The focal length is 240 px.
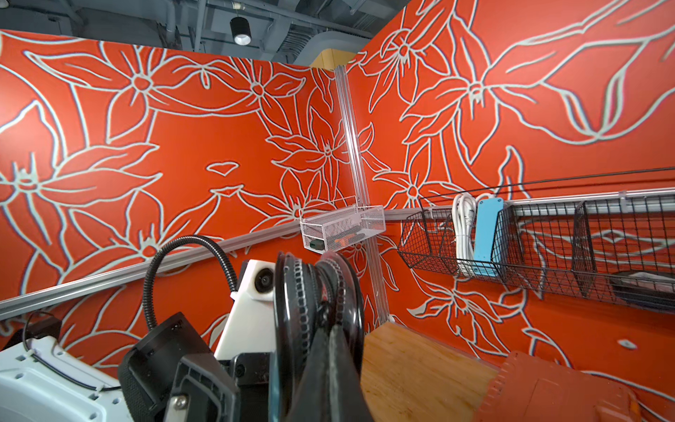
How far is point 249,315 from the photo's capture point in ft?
0.557

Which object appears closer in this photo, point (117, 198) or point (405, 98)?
point (117, 198)

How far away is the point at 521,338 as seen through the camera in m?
0.583

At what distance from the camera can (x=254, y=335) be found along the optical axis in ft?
0.552

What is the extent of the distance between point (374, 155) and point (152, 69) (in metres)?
0.683

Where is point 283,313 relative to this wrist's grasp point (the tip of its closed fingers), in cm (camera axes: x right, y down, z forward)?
(-2.0, -0.9, 0.3)

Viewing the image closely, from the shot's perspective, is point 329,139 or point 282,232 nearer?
point 282,232

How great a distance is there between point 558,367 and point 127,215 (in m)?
1.011

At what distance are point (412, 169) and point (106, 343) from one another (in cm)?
87.7

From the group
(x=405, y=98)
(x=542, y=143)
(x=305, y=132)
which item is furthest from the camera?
(x=305, y=132)

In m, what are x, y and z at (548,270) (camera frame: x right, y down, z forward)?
(0.474, 0.131, 0.511)

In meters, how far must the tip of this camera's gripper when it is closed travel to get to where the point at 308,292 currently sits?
0.021

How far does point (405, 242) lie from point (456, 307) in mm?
228

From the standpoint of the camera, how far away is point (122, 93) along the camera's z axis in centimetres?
55.9

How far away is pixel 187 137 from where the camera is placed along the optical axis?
24.68 inches

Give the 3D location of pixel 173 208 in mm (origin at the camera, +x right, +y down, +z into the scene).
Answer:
(-398, 6, 600)

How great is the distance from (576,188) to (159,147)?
918mm

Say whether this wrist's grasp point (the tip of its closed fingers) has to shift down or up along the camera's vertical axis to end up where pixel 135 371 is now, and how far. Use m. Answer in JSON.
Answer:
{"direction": "down", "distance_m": 0.083}

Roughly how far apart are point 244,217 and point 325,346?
660 millimetres

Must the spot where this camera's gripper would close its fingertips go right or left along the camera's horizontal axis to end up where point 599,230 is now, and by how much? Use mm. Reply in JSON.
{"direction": "right", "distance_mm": 496}

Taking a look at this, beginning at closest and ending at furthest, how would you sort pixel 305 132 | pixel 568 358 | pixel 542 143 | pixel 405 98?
1. pixel 542 143
2. pixel 568 358
3. pixel 405 98
4. pixel 305 132

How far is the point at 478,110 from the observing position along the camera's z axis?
0.559m

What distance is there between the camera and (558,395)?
1.476ft

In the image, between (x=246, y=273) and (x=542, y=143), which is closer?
(x=246, y=273)

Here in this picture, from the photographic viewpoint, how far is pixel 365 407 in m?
0.060

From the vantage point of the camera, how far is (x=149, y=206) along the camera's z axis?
573mm

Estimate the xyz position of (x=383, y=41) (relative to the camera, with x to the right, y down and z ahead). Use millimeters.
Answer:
(165, -475, 730)
